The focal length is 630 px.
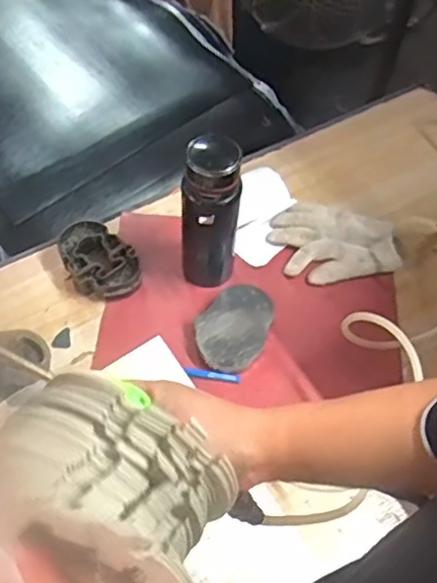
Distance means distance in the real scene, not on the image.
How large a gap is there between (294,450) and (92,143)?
0.931 meters

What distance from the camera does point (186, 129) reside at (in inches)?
47.74

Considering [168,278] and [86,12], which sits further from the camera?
[86,12]

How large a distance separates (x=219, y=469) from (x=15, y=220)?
87.2 centimetres

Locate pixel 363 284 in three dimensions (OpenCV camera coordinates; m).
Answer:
(0.206, -0.008, 0.916)

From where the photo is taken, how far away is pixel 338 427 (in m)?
0.384

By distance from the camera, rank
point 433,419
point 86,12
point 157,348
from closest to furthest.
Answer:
point 433,419 → point 157,348 → point 86,12

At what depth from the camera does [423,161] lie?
110.3 centimetres

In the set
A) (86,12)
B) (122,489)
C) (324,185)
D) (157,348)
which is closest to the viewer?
(122,489)

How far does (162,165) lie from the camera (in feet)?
3.944

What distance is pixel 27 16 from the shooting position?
1.458m

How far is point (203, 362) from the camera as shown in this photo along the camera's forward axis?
2.724ft

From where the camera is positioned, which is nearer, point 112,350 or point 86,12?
point 112,350

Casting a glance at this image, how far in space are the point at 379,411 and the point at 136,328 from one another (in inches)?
20.88

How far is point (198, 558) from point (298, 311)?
35.7 centimetres

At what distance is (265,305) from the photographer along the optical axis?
0.868 metres

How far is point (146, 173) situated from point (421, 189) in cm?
48.7

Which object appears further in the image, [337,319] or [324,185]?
[324,185]

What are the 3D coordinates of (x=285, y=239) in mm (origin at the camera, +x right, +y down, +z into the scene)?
(98, -74, 947)

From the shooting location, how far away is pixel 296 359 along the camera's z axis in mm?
845

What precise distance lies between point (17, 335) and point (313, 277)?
1.386 ft

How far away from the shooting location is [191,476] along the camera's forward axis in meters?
0.360

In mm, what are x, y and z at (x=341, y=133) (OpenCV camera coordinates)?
(208, -266, 1113)
